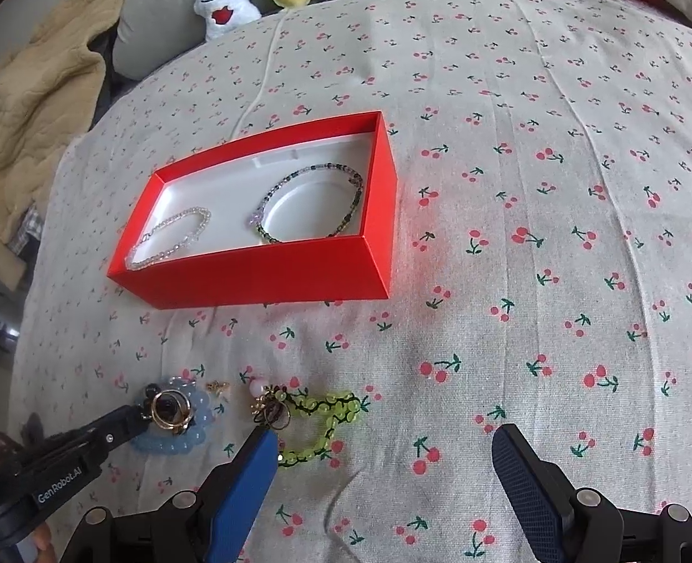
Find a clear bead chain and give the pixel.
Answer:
(171, 241)

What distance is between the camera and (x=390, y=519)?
0.397ft

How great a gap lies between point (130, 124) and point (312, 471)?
21.66 inches

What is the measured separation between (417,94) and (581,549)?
0.949 ft

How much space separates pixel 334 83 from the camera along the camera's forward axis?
289 millimetres

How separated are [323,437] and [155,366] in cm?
13.8

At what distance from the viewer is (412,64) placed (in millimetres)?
276

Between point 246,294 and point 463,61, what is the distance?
0.283 meters

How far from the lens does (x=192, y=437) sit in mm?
174

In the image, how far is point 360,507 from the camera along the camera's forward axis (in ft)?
0.420

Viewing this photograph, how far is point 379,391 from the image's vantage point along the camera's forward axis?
0.155 metres

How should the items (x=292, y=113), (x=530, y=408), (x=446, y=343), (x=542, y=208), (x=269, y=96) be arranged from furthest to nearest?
(x=269, y=96) → (x=292, y=113) → (x=542, y=208) → (x=446, y=343) → (x=530, y=408)

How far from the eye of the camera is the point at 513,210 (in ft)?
0.590

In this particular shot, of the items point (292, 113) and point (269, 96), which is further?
point (269, 96)

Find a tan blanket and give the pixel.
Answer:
[24,115]

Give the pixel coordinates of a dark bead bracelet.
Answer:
(312,202)

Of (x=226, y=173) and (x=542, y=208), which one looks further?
(x=226, y=173)

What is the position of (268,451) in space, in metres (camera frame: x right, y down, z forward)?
(-0.027, 0.054, 0.100)

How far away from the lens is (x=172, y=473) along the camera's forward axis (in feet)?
0.547

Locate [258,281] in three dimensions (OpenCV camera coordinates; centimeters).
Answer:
(-4.6, -0.1, 17.7)
